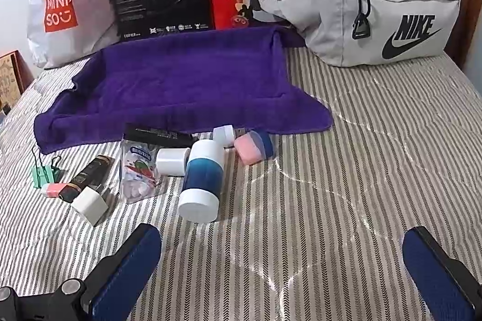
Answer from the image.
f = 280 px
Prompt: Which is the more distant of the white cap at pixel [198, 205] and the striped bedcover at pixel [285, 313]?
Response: The white cap.

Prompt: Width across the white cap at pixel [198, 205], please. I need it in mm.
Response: 35mm.

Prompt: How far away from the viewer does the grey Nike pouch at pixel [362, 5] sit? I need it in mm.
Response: 350mm.

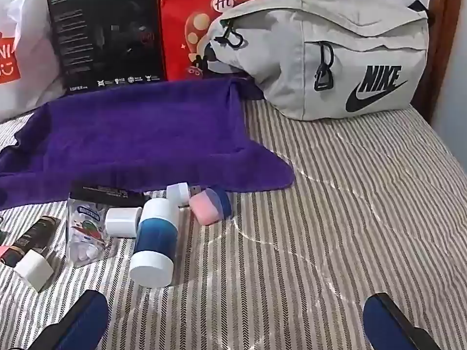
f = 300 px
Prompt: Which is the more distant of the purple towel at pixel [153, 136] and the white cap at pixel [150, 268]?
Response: The purple towel.

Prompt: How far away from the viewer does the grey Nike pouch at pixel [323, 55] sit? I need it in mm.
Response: 342mm.

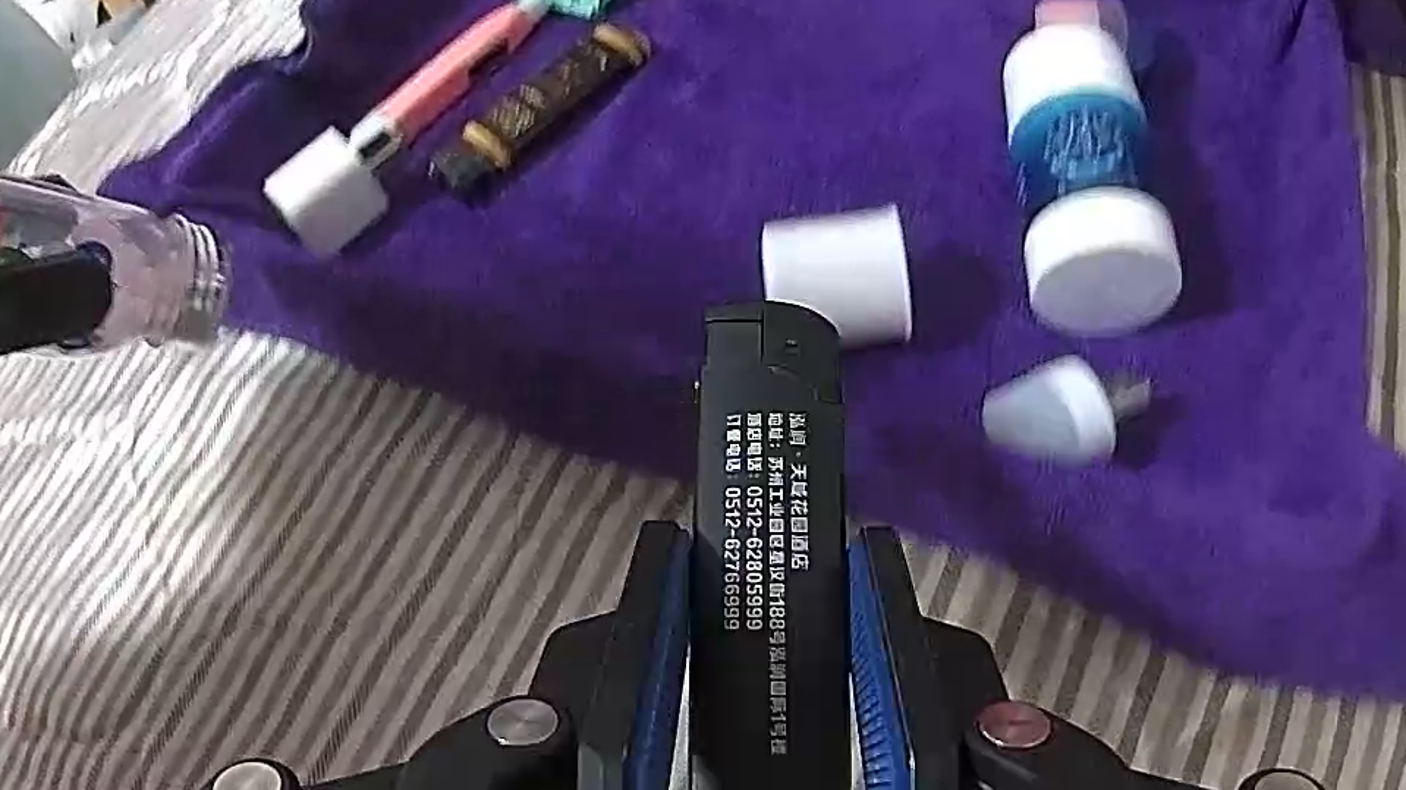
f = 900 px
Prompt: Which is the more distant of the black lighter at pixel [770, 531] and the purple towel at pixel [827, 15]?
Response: The purple towel.

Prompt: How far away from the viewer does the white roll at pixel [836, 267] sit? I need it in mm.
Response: 196mm.

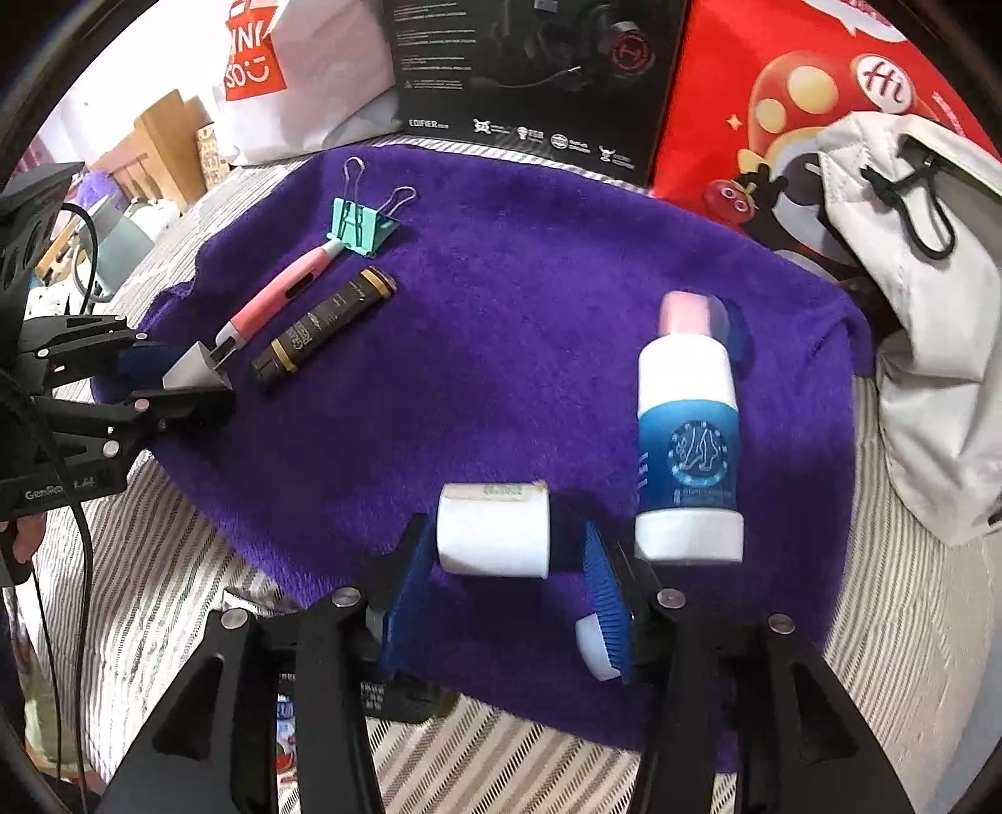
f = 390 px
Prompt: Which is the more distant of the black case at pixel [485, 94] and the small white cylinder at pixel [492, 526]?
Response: The black case.

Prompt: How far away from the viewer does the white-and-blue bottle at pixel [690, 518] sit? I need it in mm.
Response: 96mm.

